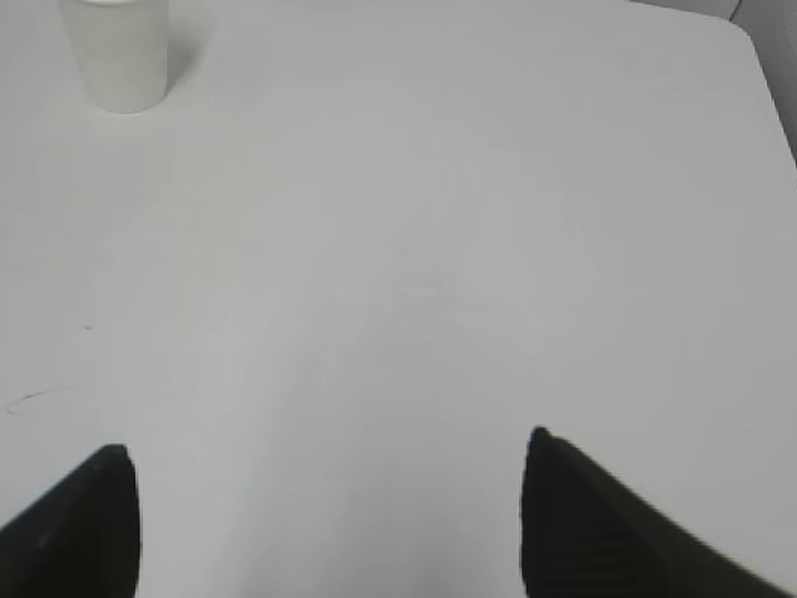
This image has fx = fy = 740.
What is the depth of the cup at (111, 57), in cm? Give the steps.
True size ≈ 5.6 cm
Edge pixels: (75, 57), (167, 57)
Size in the image = 167 - 75 = 92 px
Distance = focal length · true size / size in the image = 740 · 5.6 / 92 = 45.0 cm
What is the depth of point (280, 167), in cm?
47.8
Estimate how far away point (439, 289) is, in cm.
43.3
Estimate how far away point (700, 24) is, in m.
0.644
